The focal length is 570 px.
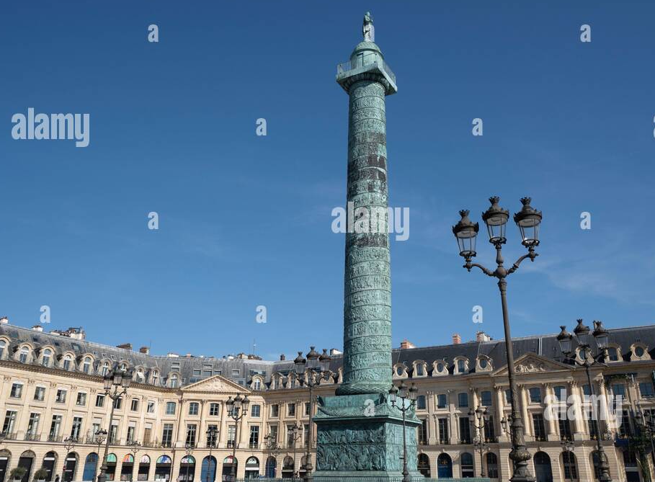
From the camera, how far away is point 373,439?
22.7 metres

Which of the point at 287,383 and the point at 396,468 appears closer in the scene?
the point at 396,468

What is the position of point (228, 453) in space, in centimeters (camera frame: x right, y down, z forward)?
(-1020, 2198, 5912)

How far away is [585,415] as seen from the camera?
44.9 metres

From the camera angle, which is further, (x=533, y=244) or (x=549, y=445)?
(x=549, y=445)

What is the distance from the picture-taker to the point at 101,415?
53872 mm

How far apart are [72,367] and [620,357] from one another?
4835 cm

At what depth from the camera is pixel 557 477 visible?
44546 mm

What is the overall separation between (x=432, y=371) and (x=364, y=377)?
105 ft

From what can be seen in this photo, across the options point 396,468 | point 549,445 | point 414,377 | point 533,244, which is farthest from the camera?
point 414,377

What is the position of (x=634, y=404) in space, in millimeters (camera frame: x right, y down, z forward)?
(24688, 13140, 43614)

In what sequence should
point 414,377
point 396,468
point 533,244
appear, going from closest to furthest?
point 533,244 → point 396,468 → point 414,377

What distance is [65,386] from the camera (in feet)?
169

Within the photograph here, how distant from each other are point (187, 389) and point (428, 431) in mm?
25586

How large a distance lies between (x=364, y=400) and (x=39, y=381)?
36.9 meters

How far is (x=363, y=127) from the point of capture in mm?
28278

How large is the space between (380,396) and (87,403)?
1534 inches

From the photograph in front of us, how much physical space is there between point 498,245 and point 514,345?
46.8 metres

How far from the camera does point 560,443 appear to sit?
147 ft

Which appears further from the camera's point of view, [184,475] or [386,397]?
[184,475]

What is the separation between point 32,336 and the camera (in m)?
52.6

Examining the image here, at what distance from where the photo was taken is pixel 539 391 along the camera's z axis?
1881 inches

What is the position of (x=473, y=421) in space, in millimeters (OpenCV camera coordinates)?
(12917, 16016, 49088)
